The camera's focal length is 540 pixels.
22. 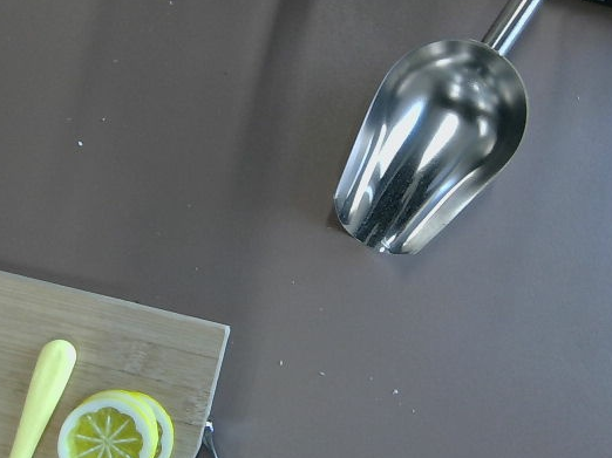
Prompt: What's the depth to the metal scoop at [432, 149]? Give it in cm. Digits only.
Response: 35.7

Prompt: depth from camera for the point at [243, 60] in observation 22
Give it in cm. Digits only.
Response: 38.4

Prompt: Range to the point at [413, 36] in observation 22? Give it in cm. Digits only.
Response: 38.8

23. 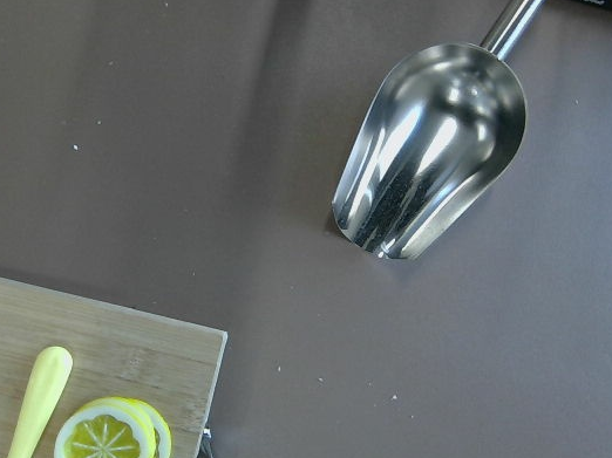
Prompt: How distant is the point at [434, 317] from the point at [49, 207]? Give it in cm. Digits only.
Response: 27.4

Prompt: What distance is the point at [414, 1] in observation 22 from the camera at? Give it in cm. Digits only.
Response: 39.0

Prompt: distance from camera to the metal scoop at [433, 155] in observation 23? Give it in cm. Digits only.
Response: 35.5

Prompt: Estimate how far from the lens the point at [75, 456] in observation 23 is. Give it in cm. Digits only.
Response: 33.6

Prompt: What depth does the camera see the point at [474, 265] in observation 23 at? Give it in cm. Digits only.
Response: 37.8

